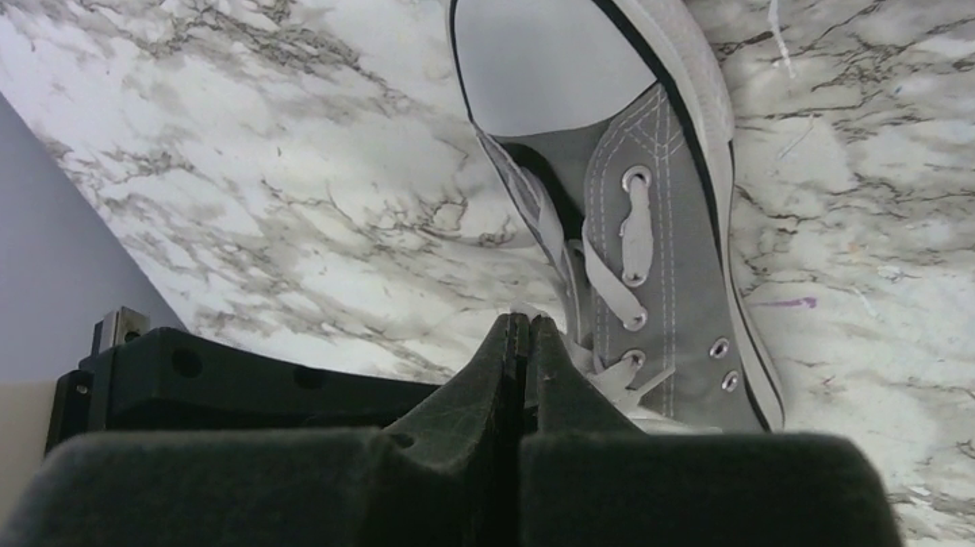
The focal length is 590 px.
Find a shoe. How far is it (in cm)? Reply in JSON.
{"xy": [594, 92], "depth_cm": 16.6}
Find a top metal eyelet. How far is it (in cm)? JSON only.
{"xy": [638, 173], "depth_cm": 17.8}
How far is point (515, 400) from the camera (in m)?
0.09
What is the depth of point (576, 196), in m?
0.19
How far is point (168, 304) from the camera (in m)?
0.55
